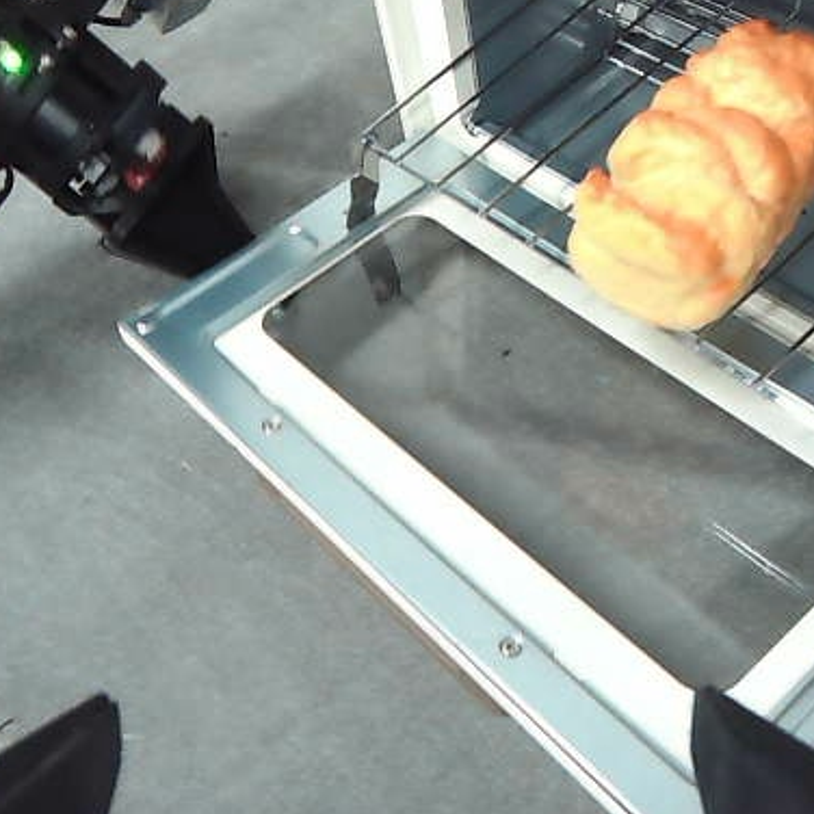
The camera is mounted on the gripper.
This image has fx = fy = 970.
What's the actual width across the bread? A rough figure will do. 5 cm
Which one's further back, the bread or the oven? The oven
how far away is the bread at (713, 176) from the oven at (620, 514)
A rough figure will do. 13 cm
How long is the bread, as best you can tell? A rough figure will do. 10 cm
